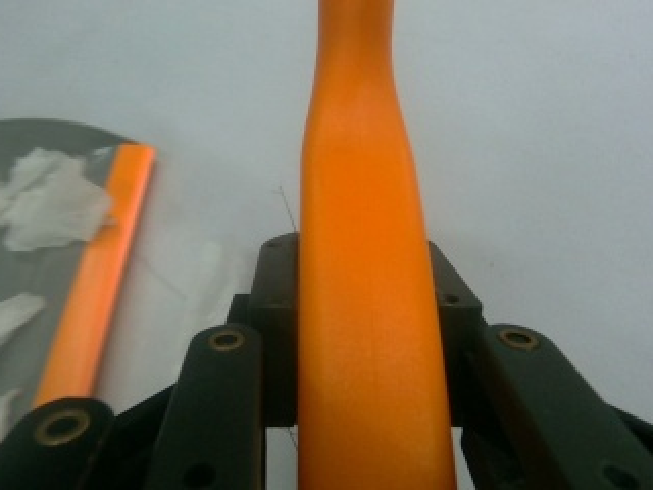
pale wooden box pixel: Not found
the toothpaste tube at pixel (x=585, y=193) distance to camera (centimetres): Toothpaste tube not visible
